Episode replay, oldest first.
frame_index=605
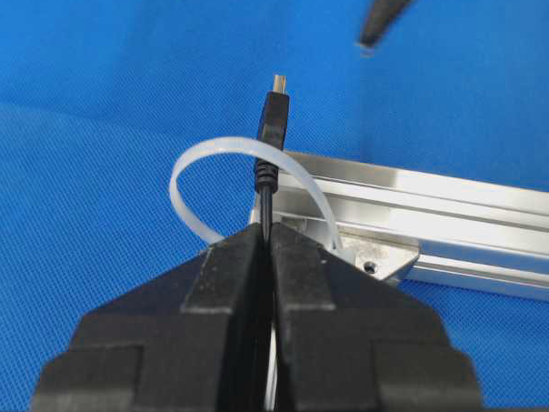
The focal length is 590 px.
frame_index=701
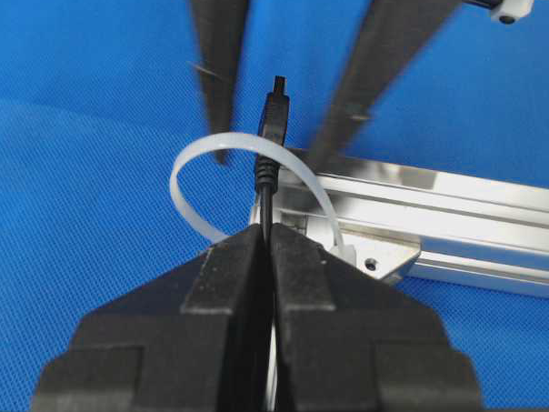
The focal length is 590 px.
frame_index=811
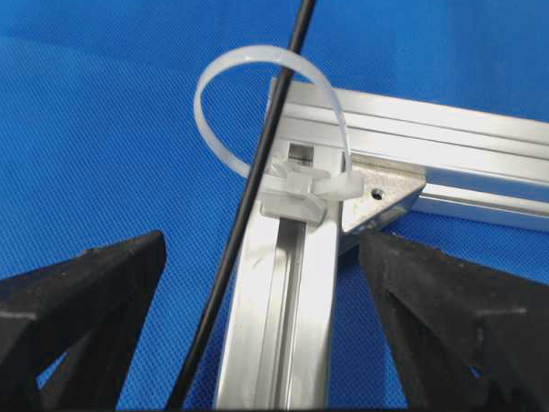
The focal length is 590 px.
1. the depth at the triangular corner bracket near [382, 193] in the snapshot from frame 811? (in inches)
7.8 inches
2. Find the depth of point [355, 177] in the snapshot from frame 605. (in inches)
8.1 inches
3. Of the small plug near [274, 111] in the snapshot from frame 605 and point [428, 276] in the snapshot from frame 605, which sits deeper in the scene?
point [428, 276] in the snapshot from frame 605
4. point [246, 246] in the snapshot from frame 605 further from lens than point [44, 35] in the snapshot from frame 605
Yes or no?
no
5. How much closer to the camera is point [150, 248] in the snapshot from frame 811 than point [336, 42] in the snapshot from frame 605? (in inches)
5.9 inches
